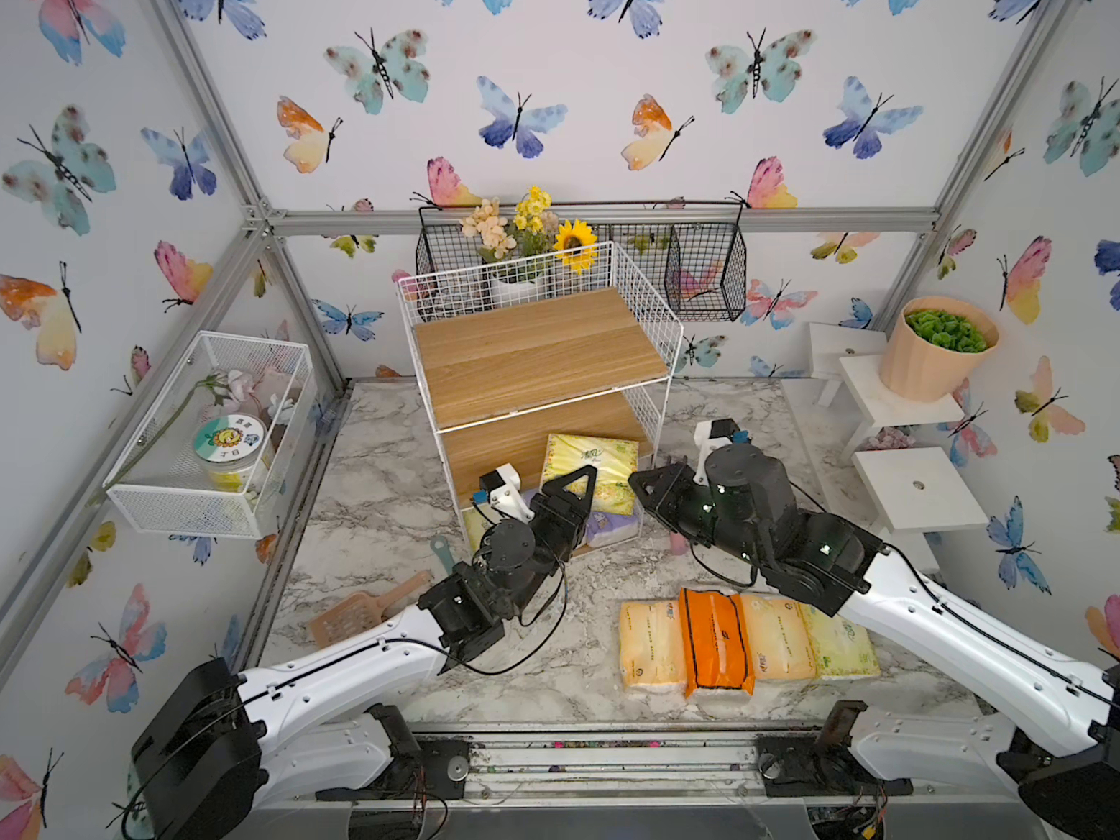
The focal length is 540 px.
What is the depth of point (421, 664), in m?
0.53
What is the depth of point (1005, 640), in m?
0.43
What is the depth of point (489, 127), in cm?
85.4
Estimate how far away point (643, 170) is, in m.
0.91
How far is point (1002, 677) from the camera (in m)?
0.42
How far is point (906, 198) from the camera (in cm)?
93.8
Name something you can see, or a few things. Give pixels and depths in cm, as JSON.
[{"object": "artificial flower bouquet in pot", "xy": [520, 242], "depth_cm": 86.6}, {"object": "round green-lidded jar", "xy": [228, 445], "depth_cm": 66.1}, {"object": "artificial pink rose stem", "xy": [268, 392], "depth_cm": 80.0}, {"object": "pink pot with green plant", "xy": [934, 347], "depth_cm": 79.1}, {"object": "aluminium base rail", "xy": [720, 772], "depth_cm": 75.9}]
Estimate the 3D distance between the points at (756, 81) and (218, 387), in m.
0.91
